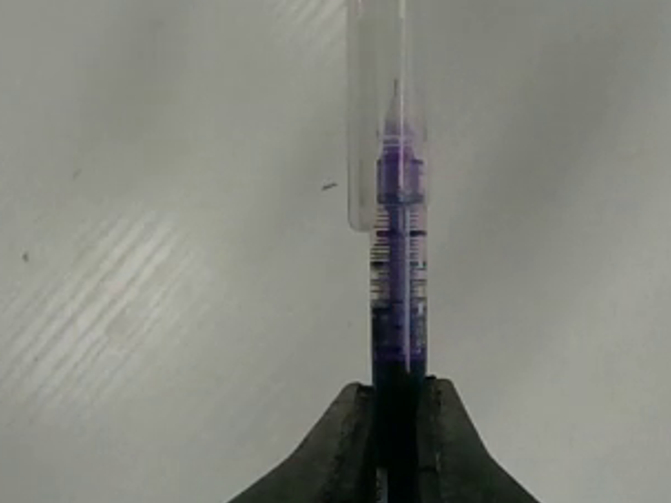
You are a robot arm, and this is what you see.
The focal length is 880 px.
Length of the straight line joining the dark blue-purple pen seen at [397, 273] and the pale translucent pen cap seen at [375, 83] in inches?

Roughly 6.5 inches

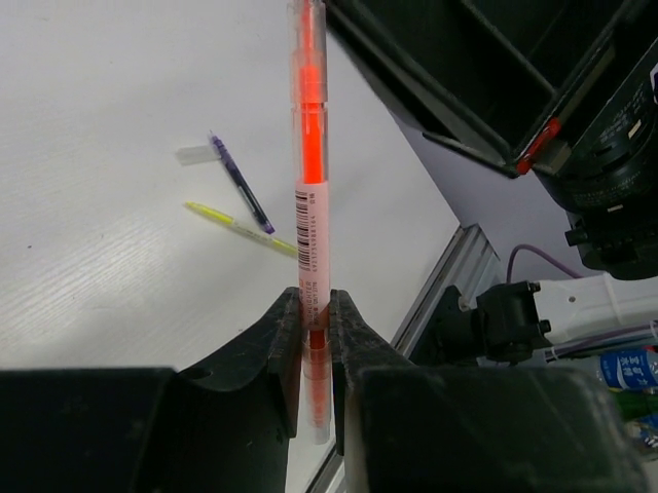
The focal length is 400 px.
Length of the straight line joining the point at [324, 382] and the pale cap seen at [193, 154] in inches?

Roughly 12.6 inches

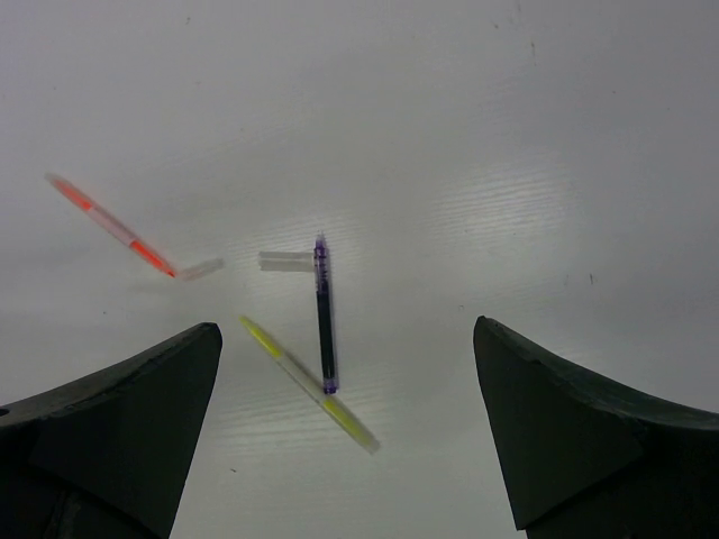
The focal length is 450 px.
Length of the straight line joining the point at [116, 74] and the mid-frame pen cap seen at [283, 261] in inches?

Roughly 8.3 inches

